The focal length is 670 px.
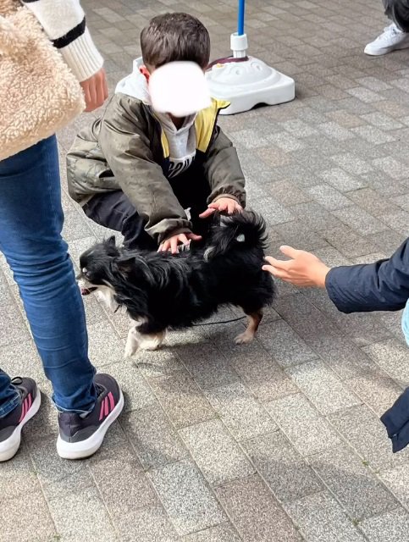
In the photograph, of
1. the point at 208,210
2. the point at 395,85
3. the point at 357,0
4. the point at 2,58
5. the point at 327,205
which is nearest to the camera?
the point at 2,58

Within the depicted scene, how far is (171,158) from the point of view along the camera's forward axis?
299 cm

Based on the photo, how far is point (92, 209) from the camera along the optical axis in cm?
318

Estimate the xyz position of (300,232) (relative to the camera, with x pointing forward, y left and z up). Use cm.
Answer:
(364, -52, 21)

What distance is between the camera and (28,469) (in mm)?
2342

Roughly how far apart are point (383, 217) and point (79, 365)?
2158 millimetres

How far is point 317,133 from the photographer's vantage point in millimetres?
4703

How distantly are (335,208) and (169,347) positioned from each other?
4.77 ft

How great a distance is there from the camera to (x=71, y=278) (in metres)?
2.11

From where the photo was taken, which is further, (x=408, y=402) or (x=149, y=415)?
(x=149, y=415)

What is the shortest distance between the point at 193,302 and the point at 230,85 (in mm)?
2716

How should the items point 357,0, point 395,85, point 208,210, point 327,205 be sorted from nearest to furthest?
point 208,210, point 327,205, point 395,85, point 357,0

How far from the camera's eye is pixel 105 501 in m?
2.22

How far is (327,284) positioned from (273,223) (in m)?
1.81

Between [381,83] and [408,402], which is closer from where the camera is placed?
[408,402]

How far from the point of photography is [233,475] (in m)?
2.30

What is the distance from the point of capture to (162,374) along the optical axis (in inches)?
109

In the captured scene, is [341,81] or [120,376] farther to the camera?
[341,81]

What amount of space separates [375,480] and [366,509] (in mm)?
128

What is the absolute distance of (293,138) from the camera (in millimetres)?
4641

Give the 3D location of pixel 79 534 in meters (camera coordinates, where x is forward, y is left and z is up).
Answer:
(2.11, 0.39, -0.83)

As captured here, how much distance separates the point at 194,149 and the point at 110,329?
2.95ft

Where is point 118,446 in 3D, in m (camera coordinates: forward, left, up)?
(2.43, 0.31, -0.63)
